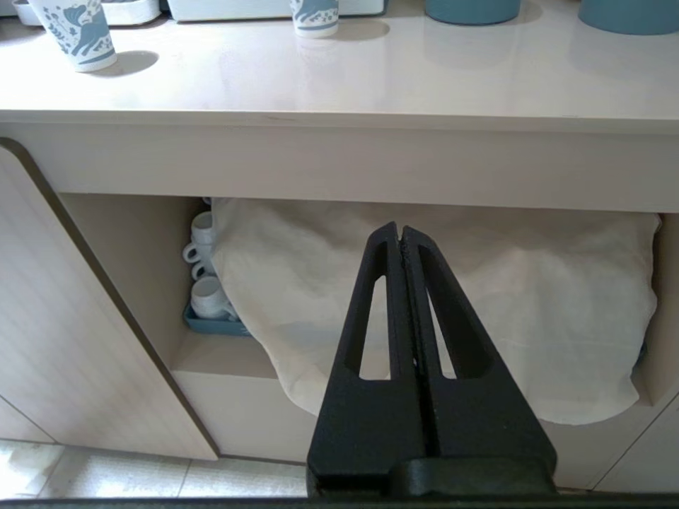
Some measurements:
Camera-wise, the white cloth at (534,307) or the counter at (359,85), which is closer? Use a full sentence.
Out of the white cloth at (534,307) and the counter at (359,85), closest to the camera is the counter.

please estimate depth for the spot at pixel (488,298)
Use a full sentence.
Relative to the camera, the spot at pixel (488,298) sits at a depth of 68.0 cm.

Please report the distance between the lens and the spot at pixel (255,83). Use a full sentence.
Judging by eye, the spot at pixel (255,83) is 46.7 cm from the camera.

If I drew a straight line from the spot at pixel (624,273) to the white cloth at (534,307), how long would it be? Use a full sentence.
Taking depth into account, the spot at pixel (624,273) and the white cloth at (534,307) are 14.4 cm apart.

distance camera the spot at pixel (201,356)
Use a full sentence.
The spot at pixel (201,356) lies at roughly 82.4 cm from the camera.

More than 40 cm between the camera and the spot at pixel (607,254)? True or false?
true

